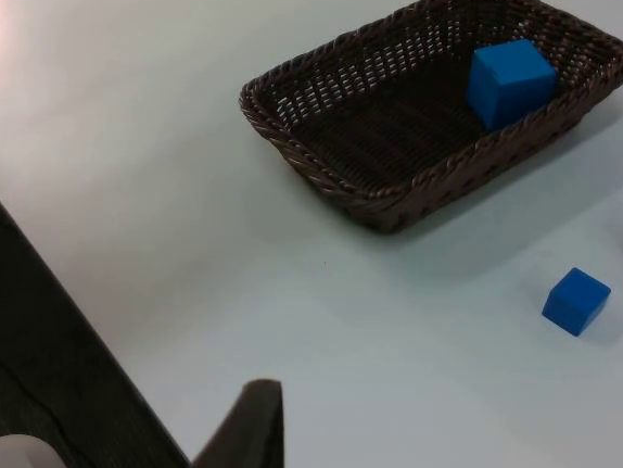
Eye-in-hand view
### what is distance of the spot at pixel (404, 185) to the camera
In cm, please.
It's roughly 45.7 centimetres from the lens.

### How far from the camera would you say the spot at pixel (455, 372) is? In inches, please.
The spot at pixel (455, 372) sits about 16.9 inches away.

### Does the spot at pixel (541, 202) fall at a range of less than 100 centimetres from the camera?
yes

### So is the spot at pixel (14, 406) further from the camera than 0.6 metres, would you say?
yes

